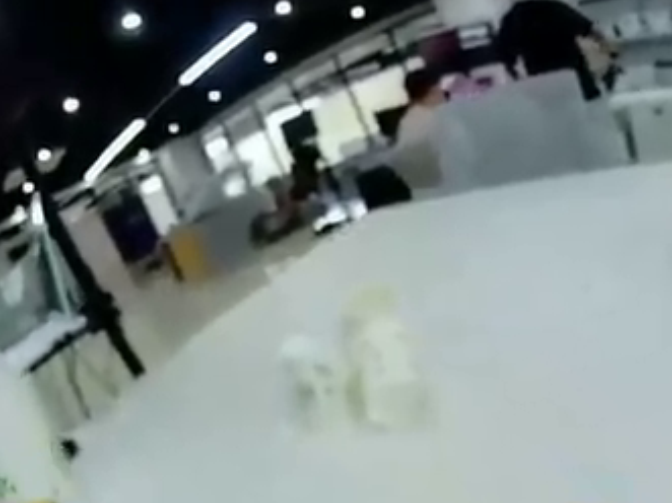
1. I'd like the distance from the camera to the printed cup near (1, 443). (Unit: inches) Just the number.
5.1
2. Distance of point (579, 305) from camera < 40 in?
Yes
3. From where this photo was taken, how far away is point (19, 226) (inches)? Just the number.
179.0
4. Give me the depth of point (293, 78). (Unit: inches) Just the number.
211.4
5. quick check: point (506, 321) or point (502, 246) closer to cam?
point (506, 321)
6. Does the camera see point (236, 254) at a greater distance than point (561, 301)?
Yes
